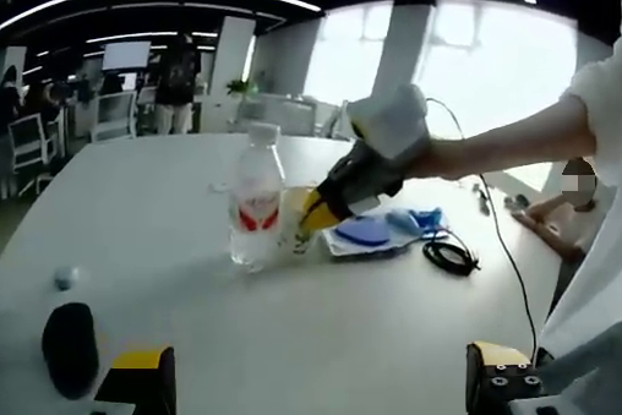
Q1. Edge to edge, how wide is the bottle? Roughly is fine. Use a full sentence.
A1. The bottle is approximately 2 inches in width.

